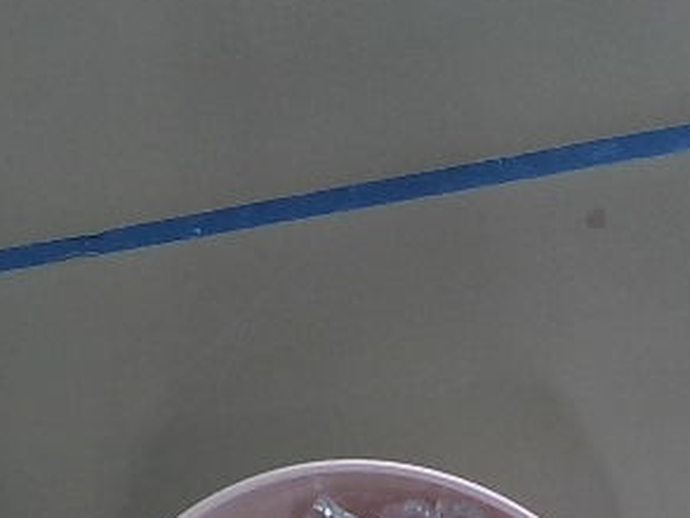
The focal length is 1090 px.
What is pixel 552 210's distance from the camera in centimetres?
42.9

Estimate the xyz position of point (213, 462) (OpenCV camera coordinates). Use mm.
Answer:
(-54, 83, 450)

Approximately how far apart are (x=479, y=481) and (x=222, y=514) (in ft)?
0.380

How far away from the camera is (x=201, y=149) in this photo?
45.9 cm

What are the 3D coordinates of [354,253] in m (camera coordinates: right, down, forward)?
(0.004, -0.003, 0.444)

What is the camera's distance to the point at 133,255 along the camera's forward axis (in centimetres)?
46.2

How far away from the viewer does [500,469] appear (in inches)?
16.84

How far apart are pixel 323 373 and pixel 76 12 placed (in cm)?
19.2

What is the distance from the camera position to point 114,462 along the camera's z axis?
0.458 m

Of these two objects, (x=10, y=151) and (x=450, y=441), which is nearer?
(x=450, y=441)

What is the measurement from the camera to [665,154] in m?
0.422

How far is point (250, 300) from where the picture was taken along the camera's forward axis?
451 mm

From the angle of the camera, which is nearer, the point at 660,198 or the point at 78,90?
the point at 660,198

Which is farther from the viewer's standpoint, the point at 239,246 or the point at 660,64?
the point at 239,246

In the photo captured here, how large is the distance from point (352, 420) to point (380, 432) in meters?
0.012

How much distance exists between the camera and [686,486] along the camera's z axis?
41.5cm

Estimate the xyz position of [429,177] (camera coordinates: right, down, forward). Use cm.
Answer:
(3.4, -3.3, 43.9)

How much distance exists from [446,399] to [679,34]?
0.557 feet

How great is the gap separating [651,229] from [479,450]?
0.109 meters

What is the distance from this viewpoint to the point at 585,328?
42.5 cm
